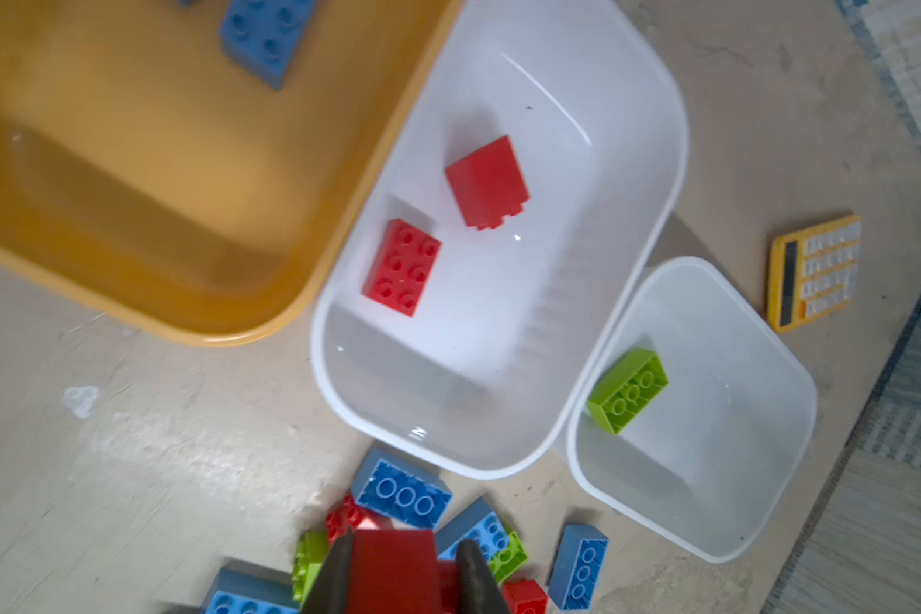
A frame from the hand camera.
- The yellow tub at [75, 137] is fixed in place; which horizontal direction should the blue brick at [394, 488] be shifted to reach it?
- Left
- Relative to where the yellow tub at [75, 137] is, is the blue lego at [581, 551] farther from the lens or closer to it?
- Farther
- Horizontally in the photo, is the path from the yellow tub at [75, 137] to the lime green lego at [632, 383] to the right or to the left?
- Right
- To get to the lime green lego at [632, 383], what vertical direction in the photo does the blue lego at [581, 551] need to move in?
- Up
